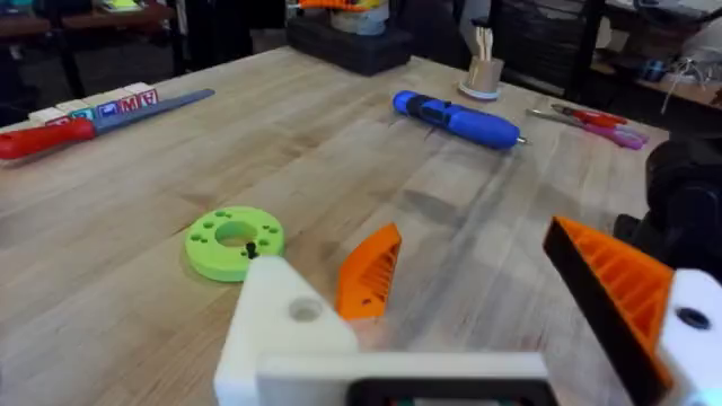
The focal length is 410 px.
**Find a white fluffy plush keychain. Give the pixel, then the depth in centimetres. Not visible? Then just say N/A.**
N/A

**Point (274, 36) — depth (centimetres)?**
209.2

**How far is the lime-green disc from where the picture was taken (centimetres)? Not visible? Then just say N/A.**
40.0

